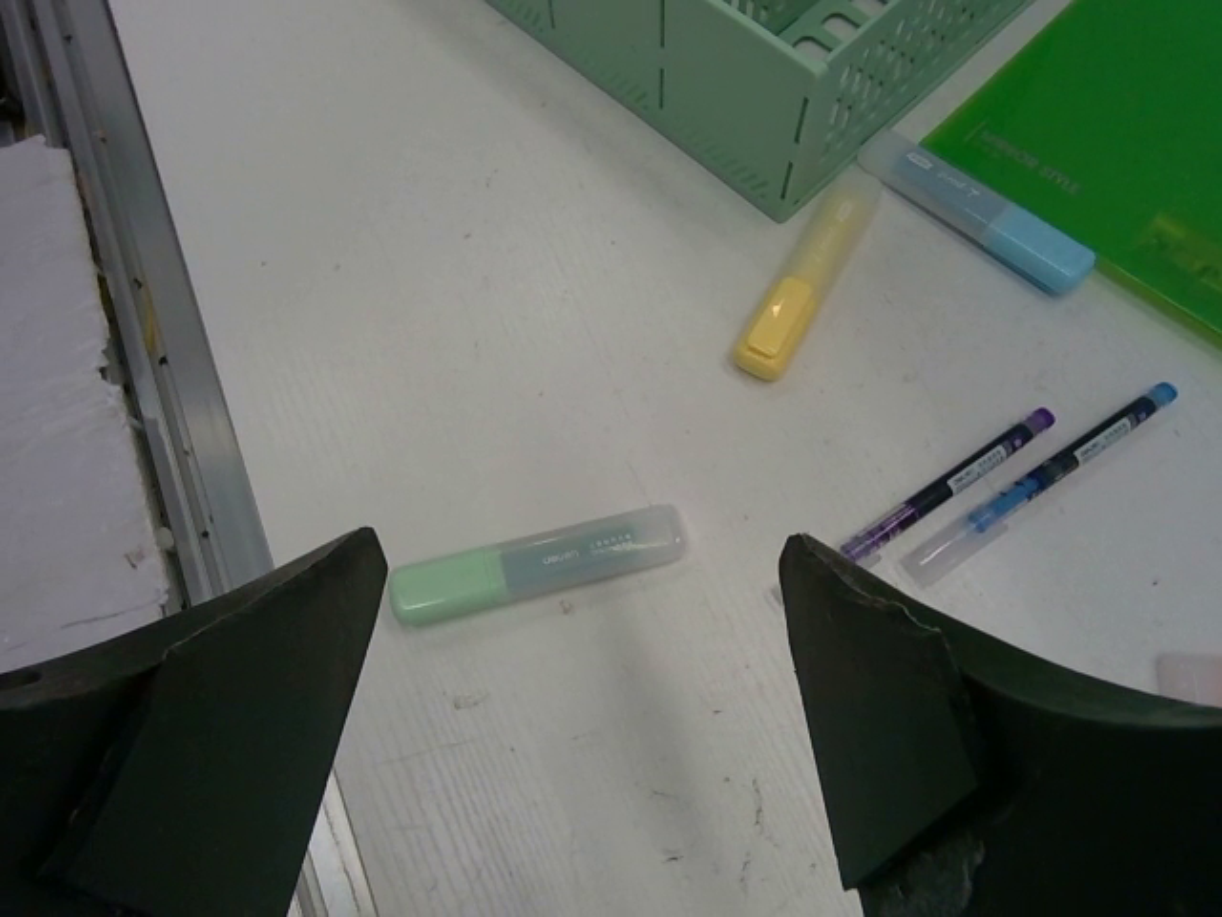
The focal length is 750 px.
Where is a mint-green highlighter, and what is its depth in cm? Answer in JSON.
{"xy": [447, 587], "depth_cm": 29.7}
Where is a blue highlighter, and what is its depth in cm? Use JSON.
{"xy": [1007, 230], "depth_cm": 33.7}
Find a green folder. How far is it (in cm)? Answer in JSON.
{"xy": [1096, 128], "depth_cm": 36.5}
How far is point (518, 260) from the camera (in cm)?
36.3
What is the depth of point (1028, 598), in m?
0.295
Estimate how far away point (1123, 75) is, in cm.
37.7
